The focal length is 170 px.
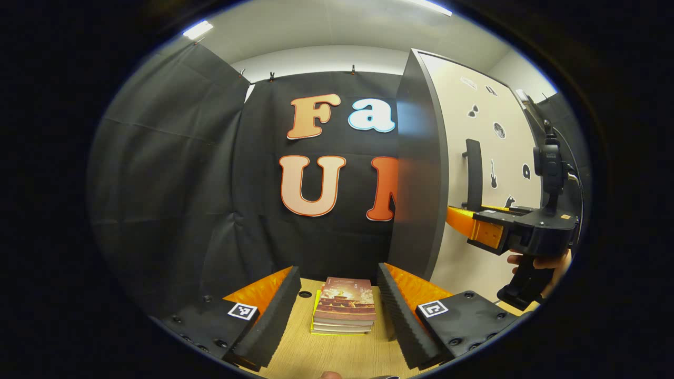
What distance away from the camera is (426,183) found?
0.33 metres

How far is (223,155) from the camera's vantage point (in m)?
0.70

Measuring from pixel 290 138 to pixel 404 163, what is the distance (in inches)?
20.91

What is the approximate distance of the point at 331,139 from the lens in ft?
2.40

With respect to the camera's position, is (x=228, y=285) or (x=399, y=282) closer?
(x=399, y=282)

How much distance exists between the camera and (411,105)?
403 mm

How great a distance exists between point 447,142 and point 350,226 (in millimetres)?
541

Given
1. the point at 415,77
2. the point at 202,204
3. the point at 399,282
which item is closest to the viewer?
the point at 399,282

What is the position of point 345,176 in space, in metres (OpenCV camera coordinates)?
(0.019, -0.079, 0.708)

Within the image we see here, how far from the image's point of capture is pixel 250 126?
2.495ft

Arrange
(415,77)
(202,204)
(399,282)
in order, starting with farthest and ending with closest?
(202,204), (415,77), (399,282)

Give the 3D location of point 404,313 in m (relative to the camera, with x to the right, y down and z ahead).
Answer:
(0.036, 0.078, 0.067)

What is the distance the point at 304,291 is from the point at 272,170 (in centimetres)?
64.8

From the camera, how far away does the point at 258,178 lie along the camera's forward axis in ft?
2.50

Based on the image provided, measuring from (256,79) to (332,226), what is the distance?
3.746 feet

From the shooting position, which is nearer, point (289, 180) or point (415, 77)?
point (415, 77)

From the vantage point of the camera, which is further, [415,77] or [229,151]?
[229,151]

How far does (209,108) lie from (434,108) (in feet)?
3.29

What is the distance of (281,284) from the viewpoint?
0.11 m

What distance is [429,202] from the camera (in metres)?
0.30

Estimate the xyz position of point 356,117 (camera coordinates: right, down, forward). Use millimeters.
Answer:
(76, -406, 733)

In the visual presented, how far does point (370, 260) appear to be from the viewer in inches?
27.43

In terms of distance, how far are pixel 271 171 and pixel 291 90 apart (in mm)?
540
